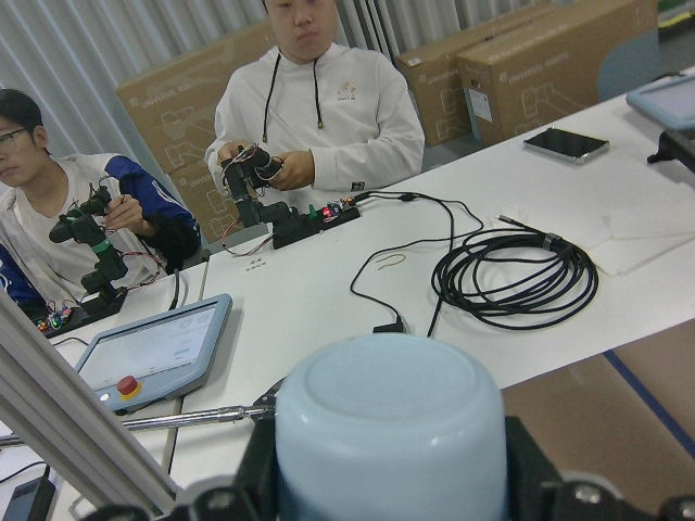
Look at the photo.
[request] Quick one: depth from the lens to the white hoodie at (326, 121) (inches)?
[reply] 50.4 inches.
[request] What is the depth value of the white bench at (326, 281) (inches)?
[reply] 35.9 inches.
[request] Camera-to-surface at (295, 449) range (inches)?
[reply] 4.5 inches.
